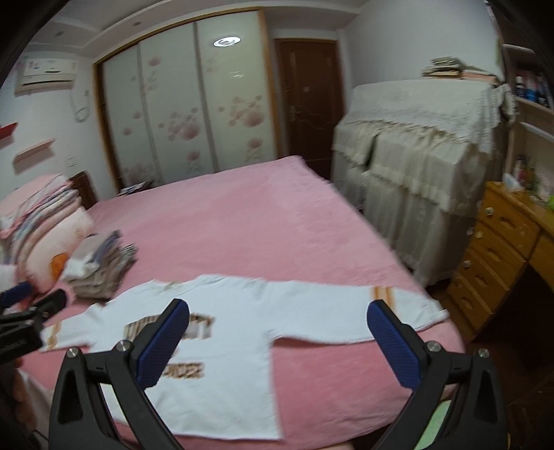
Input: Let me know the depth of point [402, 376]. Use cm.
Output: 6.9
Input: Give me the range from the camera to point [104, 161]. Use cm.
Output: 178.7
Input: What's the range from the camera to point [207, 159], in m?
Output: 2.131
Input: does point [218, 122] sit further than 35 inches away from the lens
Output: Yep.
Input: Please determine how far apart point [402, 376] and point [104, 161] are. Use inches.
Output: 115.5
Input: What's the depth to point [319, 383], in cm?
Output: 30.9
